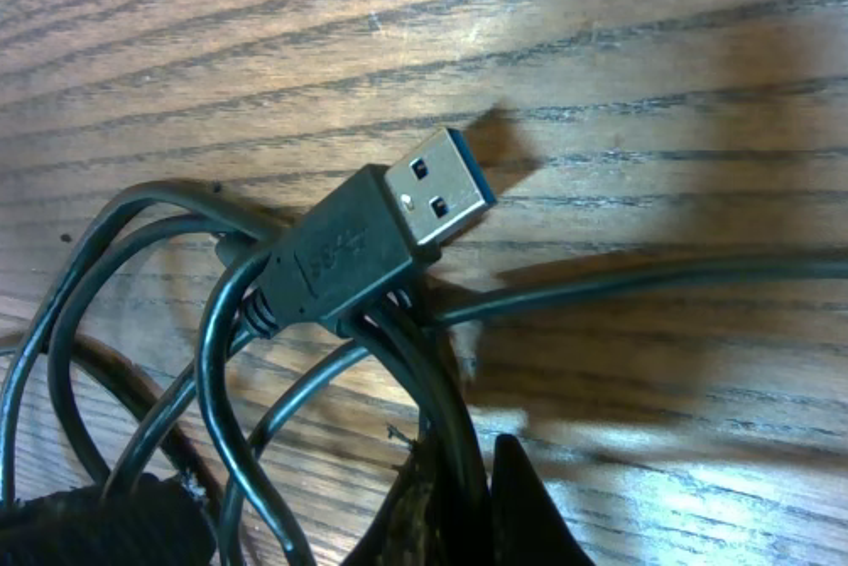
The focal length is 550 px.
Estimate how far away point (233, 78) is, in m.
0.104
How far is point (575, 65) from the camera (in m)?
0.083
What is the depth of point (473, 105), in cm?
9.0
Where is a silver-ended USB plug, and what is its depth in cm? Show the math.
Pixel: (434, 179)
Edge pixels: (416, 147), (461, 228)
Size in the image = √((461 − 416)² + (228 − 147)²) = 93 px
Real size ≈ 1.3 cm
Distance from the camera = focal length × real size / size in the image = 550 × 1.3 / 93 = 7.7 cm
